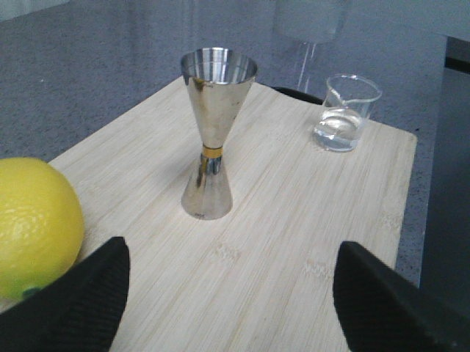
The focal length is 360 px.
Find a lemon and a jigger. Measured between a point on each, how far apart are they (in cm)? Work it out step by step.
Lemon: pixel (41, 218), depth ≈ 19.2 cm
Jigger: pixel (219, 75), depth ≈ 23.1 cm
Difference across the image ≈ 12.5 cm
Depth difference = 23.1 - 19.2 = 3.9 cm
Distance = √(difference across the image² + depth difference²) = √(12.5² + 3.9²) = 13.1 cm
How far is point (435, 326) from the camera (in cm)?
7.0
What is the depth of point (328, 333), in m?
0.215
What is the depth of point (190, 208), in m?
0.273
